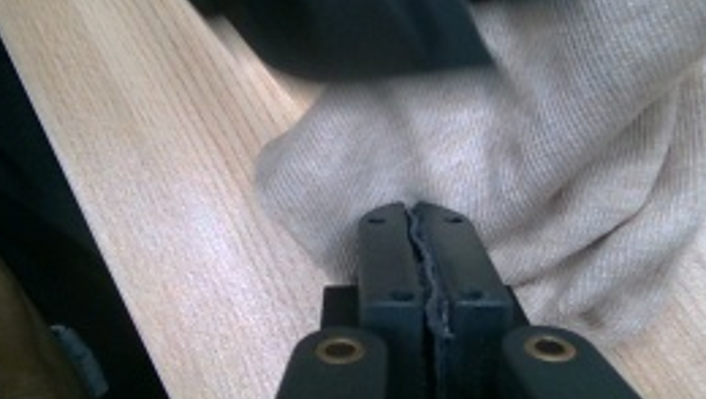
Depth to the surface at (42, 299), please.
0.221 metres
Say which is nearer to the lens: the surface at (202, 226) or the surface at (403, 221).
the surface at (403, 221)
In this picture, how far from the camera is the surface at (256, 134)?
0.135 metres
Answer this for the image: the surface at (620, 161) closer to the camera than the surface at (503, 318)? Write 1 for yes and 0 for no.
0
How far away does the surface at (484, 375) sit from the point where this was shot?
0.064 metres
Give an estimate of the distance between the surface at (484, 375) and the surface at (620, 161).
0.054 metres
